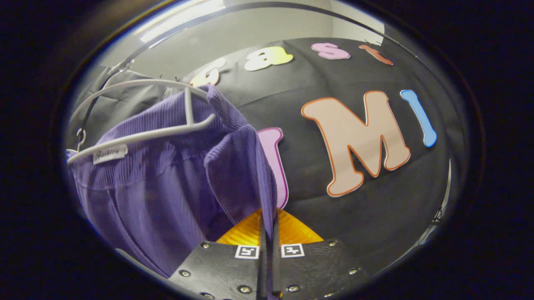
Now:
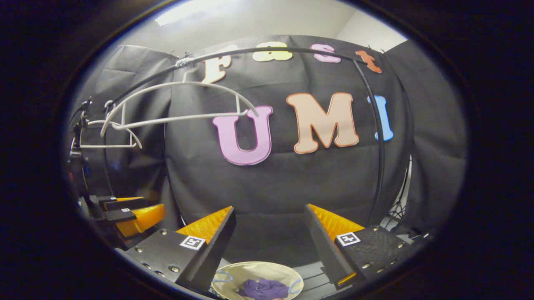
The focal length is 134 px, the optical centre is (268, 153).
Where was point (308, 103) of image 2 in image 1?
[336, 111]
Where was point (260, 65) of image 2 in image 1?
[256, 74]
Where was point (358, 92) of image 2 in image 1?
[388, 88]
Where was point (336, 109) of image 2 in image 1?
[375, 115]
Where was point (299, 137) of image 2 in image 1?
[333, 170]
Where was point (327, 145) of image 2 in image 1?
[375, 172]
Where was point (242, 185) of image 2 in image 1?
hidden
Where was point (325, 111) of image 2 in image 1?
[363, 120]
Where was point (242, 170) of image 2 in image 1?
hidden
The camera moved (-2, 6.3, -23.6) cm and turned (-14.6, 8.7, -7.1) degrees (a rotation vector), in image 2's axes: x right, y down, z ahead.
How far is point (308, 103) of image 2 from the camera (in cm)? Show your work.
In image 1: (336, 111)
Lens distortion: too large to triangulate
Depth by eye ≈ 54.8 cm
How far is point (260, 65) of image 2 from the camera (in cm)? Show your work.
In image 1: (256, 74)
Lens distortion: too large to triangulate
Depth by eye ≈ 58.8 cm
